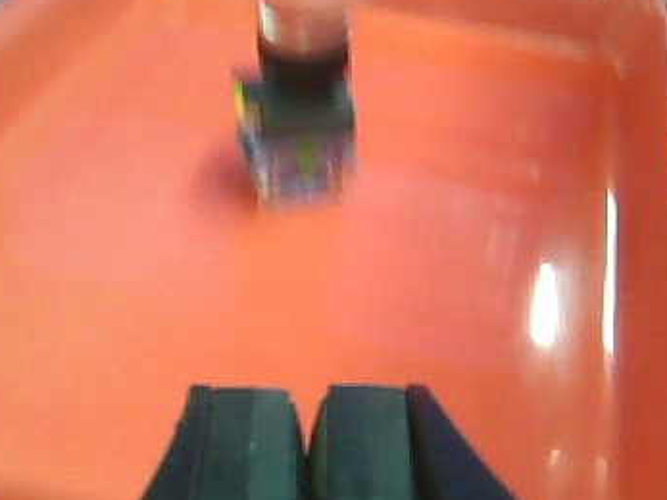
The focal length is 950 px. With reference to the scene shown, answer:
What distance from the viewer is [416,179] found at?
33.8 centimetres

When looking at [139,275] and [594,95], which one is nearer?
[139,275]

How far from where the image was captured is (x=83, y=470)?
19.9 centimetres

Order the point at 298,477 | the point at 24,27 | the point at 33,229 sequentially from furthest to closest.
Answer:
the point at 24,27, the point at 33,229, the point at 298,477

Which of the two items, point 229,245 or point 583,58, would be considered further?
point 583,58

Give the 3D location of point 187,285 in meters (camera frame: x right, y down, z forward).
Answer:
(-0.044, 0.011, 0.285)

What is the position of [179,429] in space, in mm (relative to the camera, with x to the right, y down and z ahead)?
(-17, 20, 108)

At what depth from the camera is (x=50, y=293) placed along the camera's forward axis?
27.7cm

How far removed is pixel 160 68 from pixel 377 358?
0.176 m

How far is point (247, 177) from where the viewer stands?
0.330 meters

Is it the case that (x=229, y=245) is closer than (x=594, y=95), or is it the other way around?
(x=229, y=245)

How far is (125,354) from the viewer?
262 millimetres

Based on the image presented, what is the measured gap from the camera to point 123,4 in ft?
1.362

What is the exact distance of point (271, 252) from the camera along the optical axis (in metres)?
0.301

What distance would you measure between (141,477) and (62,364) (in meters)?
0.064

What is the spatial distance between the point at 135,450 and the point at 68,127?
0.150 metres

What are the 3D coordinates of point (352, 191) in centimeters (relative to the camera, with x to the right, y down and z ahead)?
(0.7, -2.0, 33.0)

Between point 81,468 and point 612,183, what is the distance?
8.77 inches

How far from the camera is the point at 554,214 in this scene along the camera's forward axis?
12.96 inches

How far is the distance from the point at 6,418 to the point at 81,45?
190 mm

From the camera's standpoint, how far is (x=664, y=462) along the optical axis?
0.759 ft

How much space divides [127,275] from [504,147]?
0.154 metres

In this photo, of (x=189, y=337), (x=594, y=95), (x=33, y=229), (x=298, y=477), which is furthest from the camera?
(x=594, y=95)
